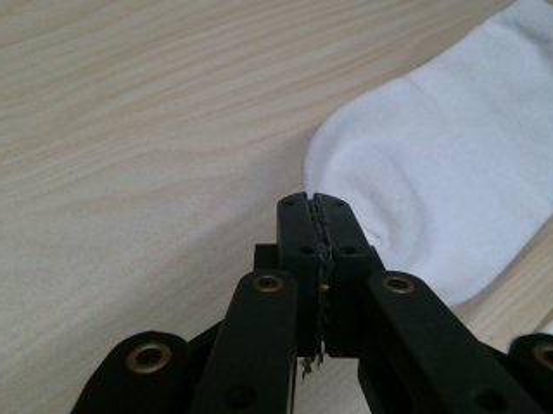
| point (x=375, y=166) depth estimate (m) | 0.13 |
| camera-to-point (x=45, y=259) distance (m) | 0.13 |
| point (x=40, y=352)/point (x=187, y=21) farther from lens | point (x=187, y=21) |
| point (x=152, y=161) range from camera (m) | 0.15 |
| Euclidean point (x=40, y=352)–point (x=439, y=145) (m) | 0.15 |
